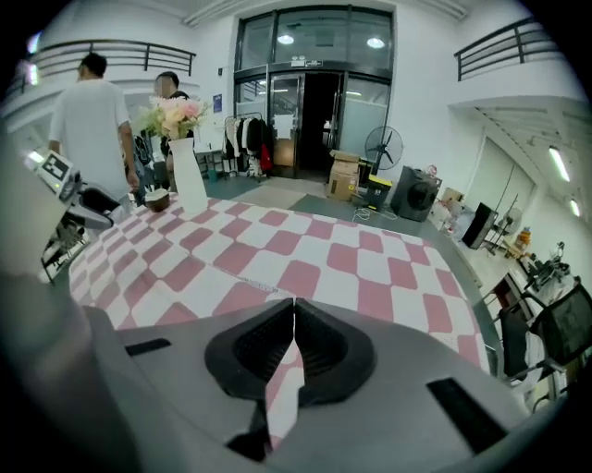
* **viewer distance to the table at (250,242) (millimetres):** 315
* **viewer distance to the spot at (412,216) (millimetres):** 2077
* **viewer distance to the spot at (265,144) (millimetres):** 2764
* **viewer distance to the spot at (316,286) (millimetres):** 231
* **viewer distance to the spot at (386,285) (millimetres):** 232
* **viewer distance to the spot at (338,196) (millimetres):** 2441
